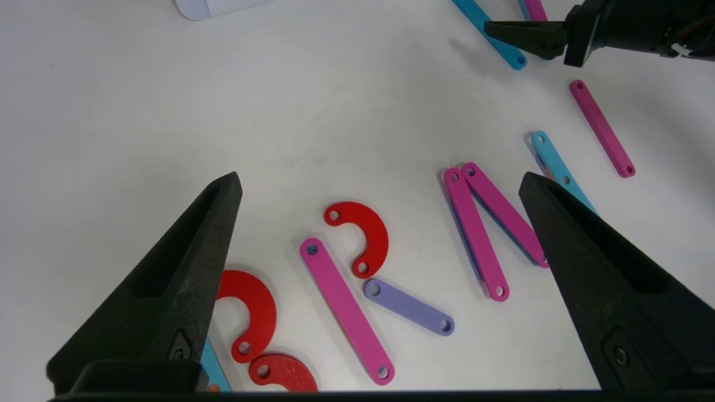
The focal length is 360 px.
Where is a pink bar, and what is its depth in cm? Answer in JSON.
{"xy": [611, 146], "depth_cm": 40.3}
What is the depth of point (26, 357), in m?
0.24
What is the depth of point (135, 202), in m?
0.28
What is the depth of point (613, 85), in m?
0.44
